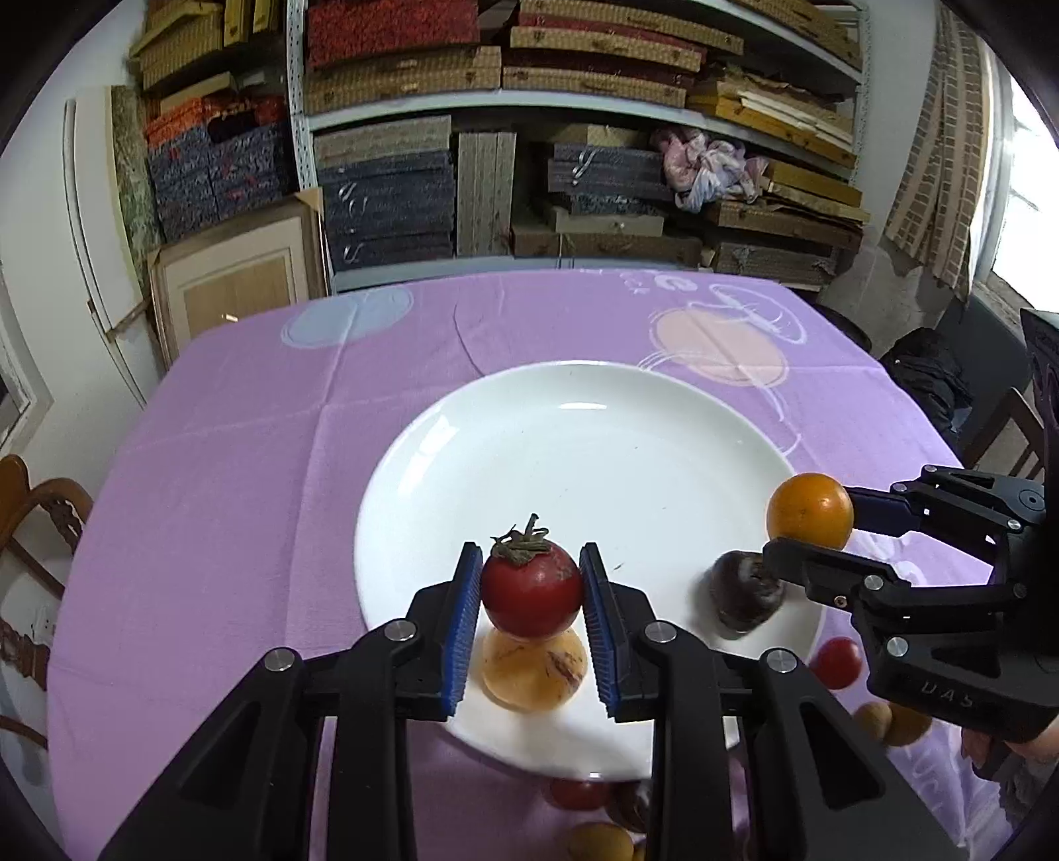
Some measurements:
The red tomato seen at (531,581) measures three centimetres across.
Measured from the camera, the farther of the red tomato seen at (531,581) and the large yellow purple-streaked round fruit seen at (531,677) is the large yellow purple-streaked round fruit.
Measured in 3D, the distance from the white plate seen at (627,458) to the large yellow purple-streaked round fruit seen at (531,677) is sixteen centimetres.
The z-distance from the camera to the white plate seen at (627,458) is twenty-seven centimetres.
